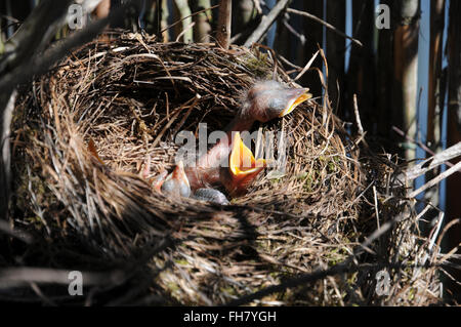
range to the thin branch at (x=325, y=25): 393 mm
